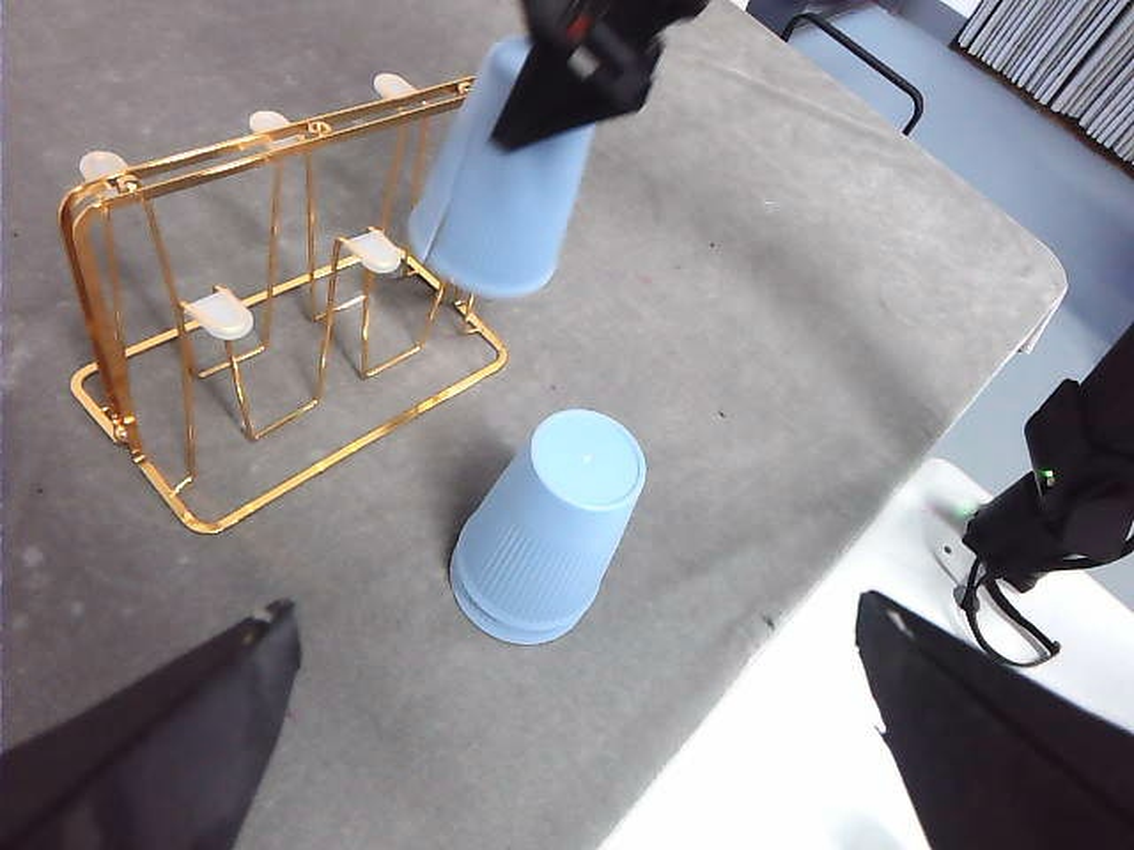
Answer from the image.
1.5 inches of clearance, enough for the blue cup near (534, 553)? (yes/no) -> No.
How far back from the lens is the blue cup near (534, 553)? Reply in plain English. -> The distance from the camera to the blue cup near (534, 553) comes out to 15.1 inches.
